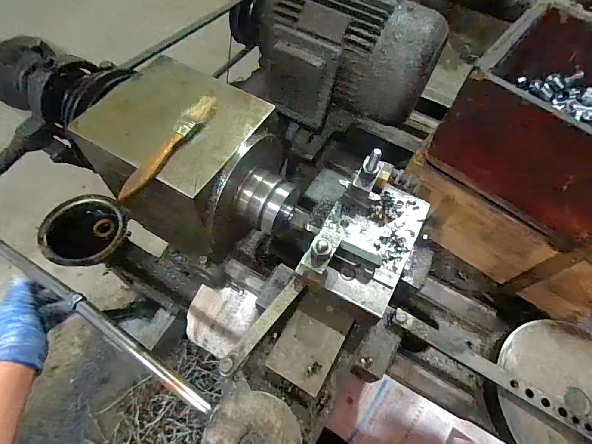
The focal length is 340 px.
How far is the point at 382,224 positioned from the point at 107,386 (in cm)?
118.0

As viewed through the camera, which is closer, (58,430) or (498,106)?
(498,106)

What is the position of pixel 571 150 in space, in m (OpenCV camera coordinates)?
(0.323, -0.084, 0.400)

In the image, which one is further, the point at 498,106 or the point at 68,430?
the point at 68,430

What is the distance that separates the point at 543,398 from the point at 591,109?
390 mm

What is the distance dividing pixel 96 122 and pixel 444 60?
3.235ft

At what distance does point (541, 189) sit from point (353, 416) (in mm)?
410

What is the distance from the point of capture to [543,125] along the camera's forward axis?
0.400 m

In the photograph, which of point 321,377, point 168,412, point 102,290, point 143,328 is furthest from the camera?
point 102,290

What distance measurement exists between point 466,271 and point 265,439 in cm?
46.1

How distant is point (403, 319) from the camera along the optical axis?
427mm

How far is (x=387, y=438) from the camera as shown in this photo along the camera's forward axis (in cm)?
48.5

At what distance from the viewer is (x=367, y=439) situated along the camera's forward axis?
489 millimetres

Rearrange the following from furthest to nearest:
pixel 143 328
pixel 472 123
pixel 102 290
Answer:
pixel 102 290 > pixel 143 328 > pixel 472 123

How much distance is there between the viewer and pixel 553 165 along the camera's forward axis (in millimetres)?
426

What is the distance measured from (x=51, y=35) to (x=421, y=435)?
2.907 ft

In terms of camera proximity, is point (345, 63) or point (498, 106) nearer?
point (498, 106)

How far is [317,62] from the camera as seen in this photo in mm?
524

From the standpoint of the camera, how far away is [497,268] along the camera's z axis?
59.1 centimetres

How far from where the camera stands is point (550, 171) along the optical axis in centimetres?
43.3

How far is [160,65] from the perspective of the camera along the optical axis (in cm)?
42.2

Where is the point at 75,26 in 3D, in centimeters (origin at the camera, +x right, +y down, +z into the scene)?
(-42.1, -37.3, 65.2)

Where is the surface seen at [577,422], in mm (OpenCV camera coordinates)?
(313, 224, 380)
